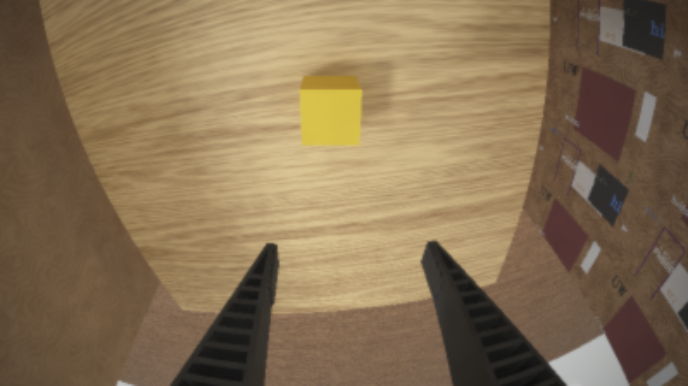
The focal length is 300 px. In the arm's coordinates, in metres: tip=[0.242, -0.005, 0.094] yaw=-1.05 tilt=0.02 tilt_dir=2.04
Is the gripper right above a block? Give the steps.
Block: at (330, 111)
Where the gripper would land: (338, 120)
Gap right in the picture ≈ -0.008 m
Gap up in the picture ≈ 0.009 m
Picture right, in the arm's axes = (cos(yaw), sin(yaw)) = (cos(-1.05), sin(-1.05)) = (0.498, -0.867)
Picture up, in the arm's axes = (-sin(yaw), cos(yaw)) = (0.867, 0.498)
Move = gap right · picture right + gap up · picture up = -0.008 · (0.498, -0.867) + 0.009 · (0.867, 0.498) = (0.004, 0.011) m
Goal = tip + move = (0.242, -0.005) + (0.004, 0.011) = (0.246, 0.006) m
Distance to move = √(0.004² + 0.011²) = 0.012 m
Lined up (within 0.02 m)? 0.012 < 0.02, so yes
